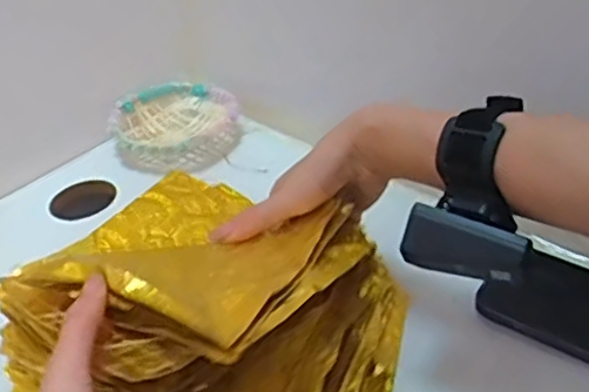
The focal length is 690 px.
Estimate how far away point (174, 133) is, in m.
0.680
